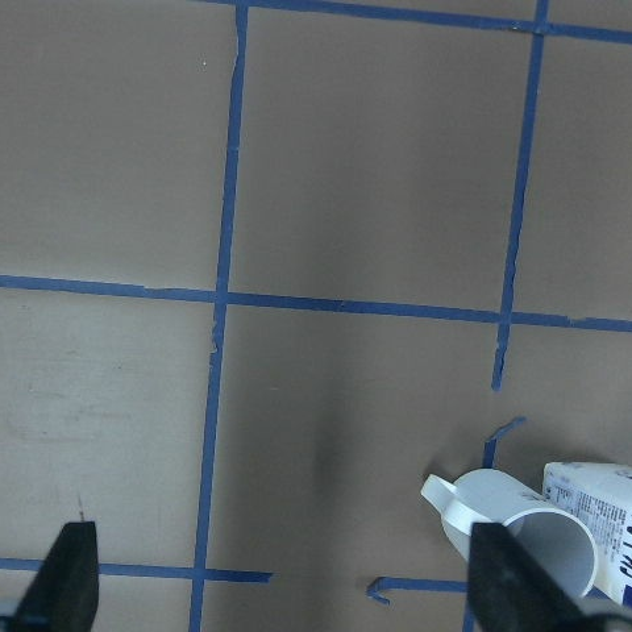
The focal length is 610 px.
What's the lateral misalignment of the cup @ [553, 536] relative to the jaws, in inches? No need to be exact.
right by 9
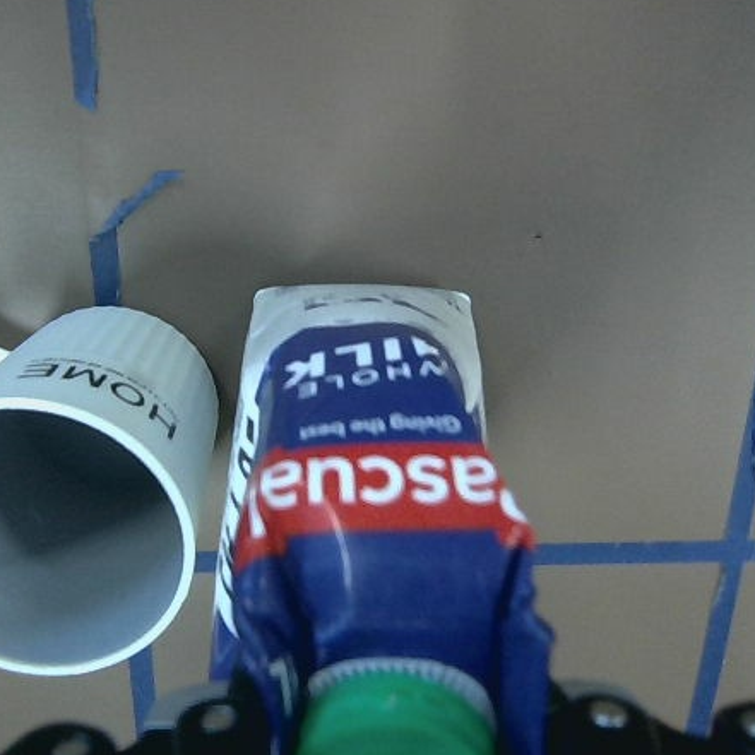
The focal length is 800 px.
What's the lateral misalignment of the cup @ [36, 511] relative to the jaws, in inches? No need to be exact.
left by 4
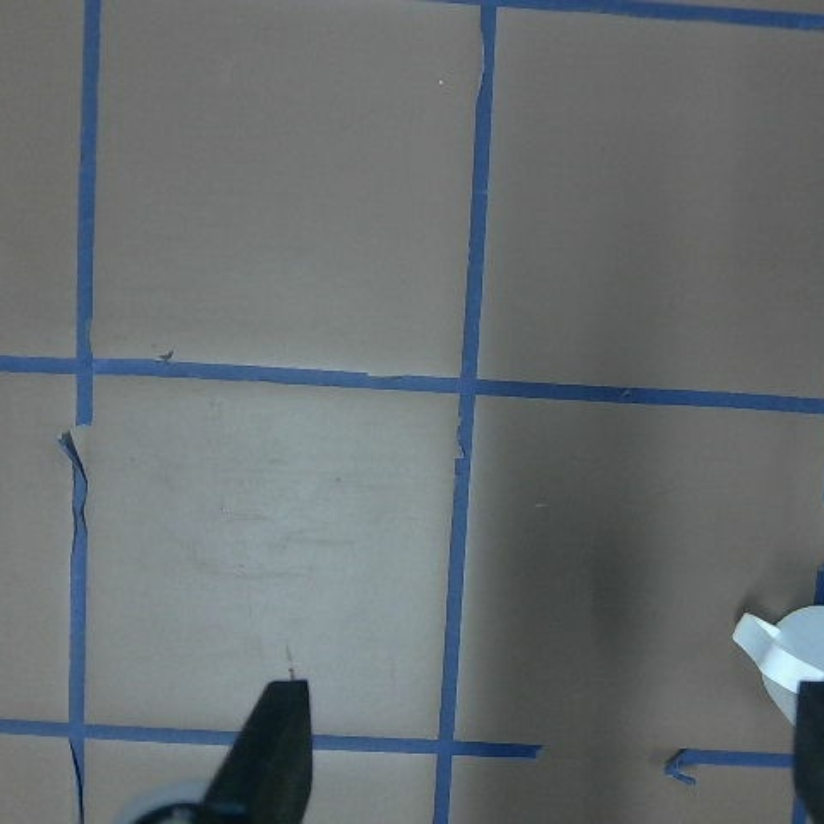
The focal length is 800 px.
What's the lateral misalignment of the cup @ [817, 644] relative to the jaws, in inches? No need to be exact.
right by 7
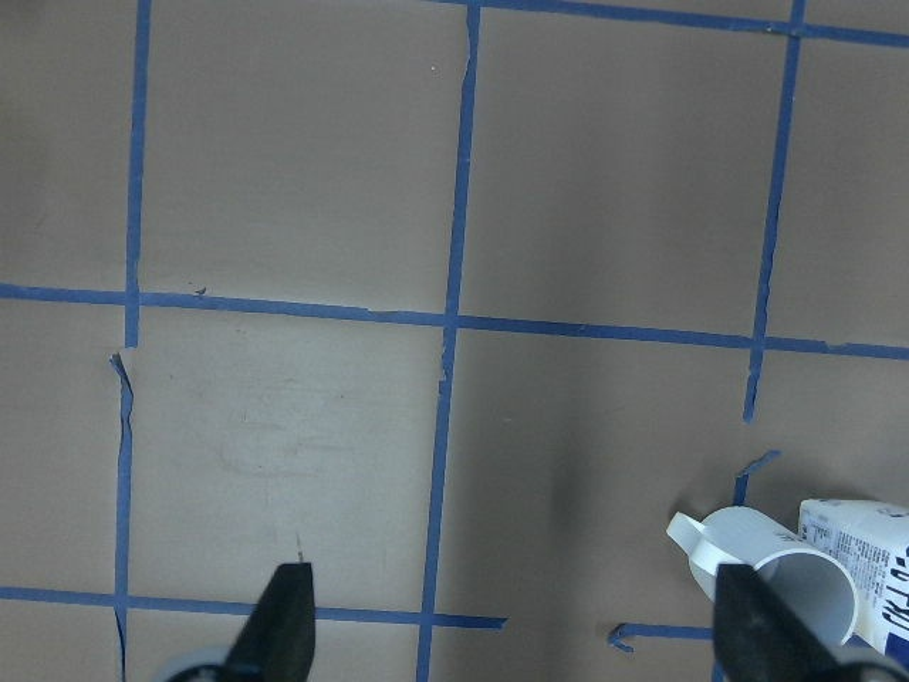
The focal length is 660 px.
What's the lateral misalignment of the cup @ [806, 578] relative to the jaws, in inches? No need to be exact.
right by 9
